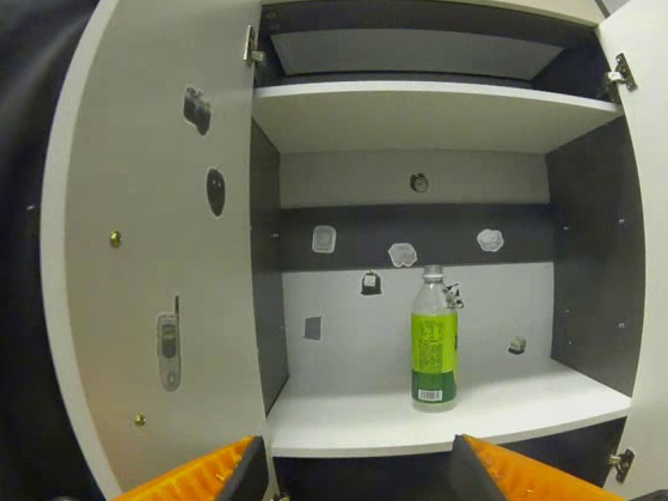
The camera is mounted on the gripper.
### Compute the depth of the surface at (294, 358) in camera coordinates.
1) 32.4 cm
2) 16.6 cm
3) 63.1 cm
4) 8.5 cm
3) 63.1 cm

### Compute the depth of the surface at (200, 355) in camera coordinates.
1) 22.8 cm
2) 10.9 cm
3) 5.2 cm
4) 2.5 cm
1) 22.8 cm

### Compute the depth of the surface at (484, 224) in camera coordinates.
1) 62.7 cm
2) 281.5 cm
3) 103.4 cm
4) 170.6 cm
1) 62.7 cm

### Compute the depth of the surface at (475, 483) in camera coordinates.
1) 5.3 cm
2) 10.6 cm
2) 10.6 cm

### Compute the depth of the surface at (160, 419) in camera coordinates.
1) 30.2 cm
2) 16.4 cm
2) 16.4 cm

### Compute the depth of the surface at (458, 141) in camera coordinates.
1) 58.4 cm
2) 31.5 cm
1) 58.4 cm

